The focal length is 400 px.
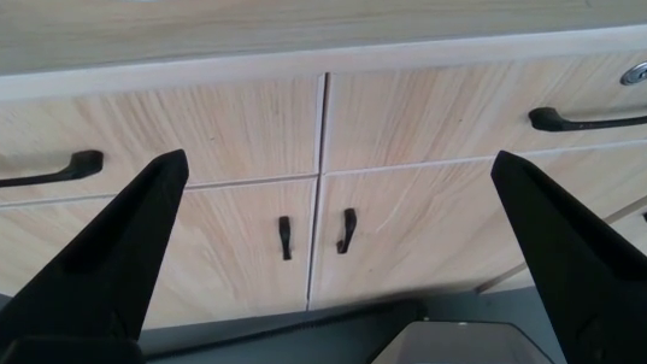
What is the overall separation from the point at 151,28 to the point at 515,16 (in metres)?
0.210

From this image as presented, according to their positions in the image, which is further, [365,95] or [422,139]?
[422,139]

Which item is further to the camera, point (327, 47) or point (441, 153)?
point (441, 153)

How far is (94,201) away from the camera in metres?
0.344

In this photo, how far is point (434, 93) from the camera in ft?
0.872

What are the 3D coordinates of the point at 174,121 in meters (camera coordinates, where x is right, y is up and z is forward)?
(-0.096, 0.039, 0.257)

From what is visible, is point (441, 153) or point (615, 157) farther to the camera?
point (615, 157)

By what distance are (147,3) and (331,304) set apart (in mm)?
825

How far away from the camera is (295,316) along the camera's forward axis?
1.001 m

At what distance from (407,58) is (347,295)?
0.718 metres

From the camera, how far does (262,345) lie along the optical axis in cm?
97.4

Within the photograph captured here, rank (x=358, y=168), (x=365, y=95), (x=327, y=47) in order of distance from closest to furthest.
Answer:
(x=327, y=47) < (x=365, y=95) < (x=358, y=168)

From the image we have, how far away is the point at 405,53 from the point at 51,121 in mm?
217

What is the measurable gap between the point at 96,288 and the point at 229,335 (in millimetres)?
984

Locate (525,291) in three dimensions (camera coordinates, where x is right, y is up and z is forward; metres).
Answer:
(0.531, -0.286, 1.071)

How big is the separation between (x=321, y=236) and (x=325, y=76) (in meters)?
0.291

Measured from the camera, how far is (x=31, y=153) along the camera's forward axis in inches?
10.60

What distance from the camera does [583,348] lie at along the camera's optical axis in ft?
0.291

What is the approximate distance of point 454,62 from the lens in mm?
241

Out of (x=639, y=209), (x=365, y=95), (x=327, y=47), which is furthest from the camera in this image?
(x=639, y=209)

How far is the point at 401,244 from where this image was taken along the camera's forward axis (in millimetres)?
568

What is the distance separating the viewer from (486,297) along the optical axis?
1.052m

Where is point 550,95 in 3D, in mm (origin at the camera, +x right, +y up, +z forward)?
(161, 61, 288)
